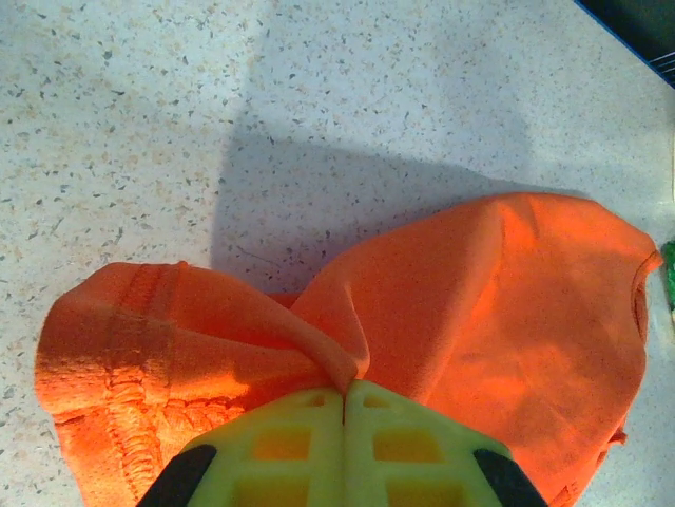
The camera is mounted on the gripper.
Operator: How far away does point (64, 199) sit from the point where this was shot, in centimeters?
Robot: About 17 centimeters.
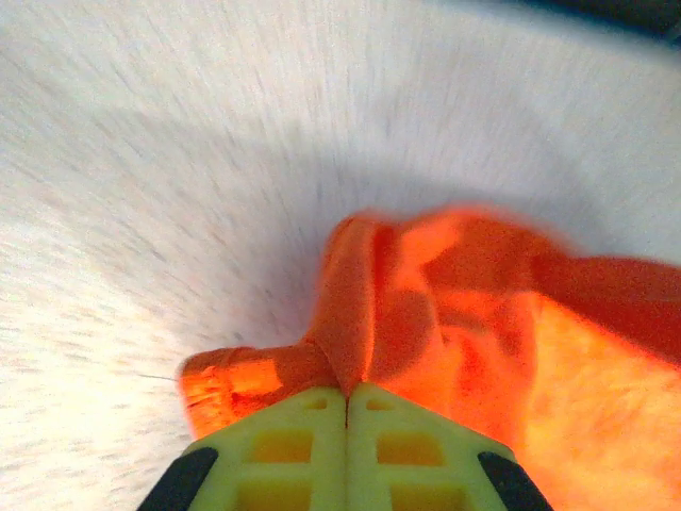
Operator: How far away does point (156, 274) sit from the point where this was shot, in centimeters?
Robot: About 22 centimeters.
